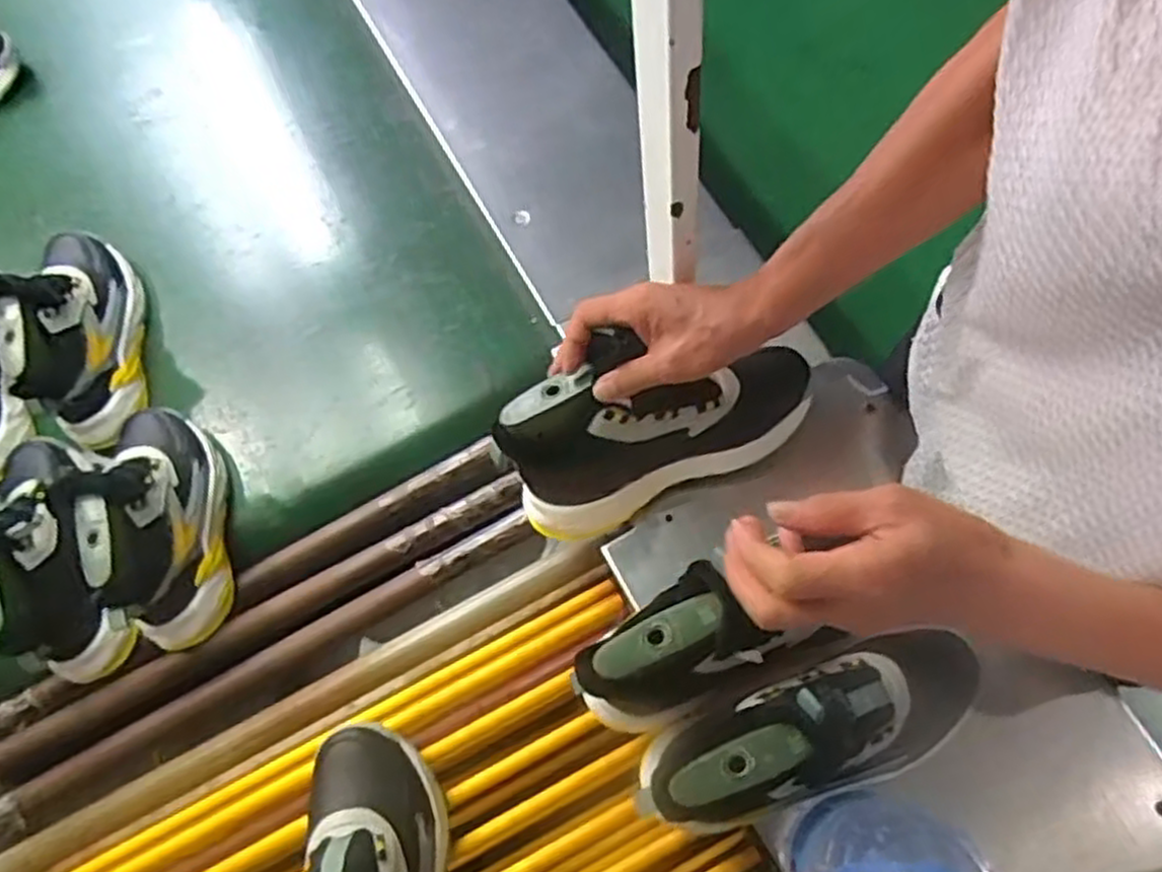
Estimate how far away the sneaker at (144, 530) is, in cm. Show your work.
Edge pixels: (159, 407), (161, 652)
Physical size across the line of sight ≈ 23.9 cm
Size in the image = sqrt((161 - 159)^2 + (652 - 407)^2) = 245 px
Focal length ≈ 780 px
Depth = focal length * physical size / size in the image = 780 * 23.9 / 245 = 76.1 cm
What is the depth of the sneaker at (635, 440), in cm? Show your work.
Edge pixels: (522, 502), (810, 366)
Physical size across the line of sight ≈ 25.6 cm
Size in the image = sqrt((810 - 522)^2 + (502 - 366)^2) = 318 px
Depth = focal length * physical size / size in the image = 780 * 25.6 / 318 = 62.8 cm
